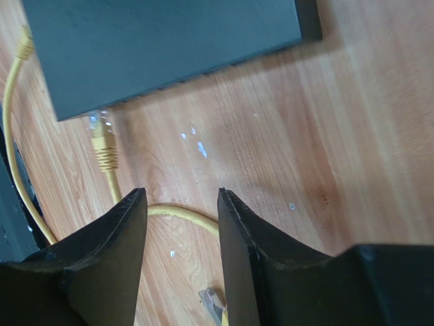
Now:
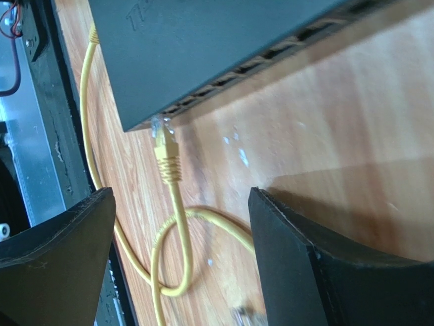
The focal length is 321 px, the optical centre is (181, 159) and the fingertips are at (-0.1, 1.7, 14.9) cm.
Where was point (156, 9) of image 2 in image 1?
[104, 11]
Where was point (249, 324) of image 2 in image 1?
[219, 302]
